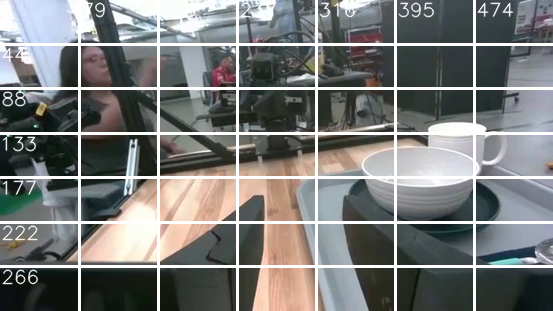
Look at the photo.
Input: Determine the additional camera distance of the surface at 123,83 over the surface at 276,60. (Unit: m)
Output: Approximately 0.10 metres.
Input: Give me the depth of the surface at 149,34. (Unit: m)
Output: 4.41 metres or so.
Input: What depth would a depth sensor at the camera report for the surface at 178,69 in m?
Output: It's roughly 4.48 metres from the lens.
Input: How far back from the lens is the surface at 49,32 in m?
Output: Looks like 3.27 metres.
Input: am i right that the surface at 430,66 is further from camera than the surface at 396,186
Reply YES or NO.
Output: YES
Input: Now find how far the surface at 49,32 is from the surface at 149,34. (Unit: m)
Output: Best guess: 1.39 metres.
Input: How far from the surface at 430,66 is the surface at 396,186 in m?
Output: Roughly 4.07 metres.
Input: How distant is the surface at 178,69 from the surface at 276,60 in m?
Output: It comes to 4.39 metres.
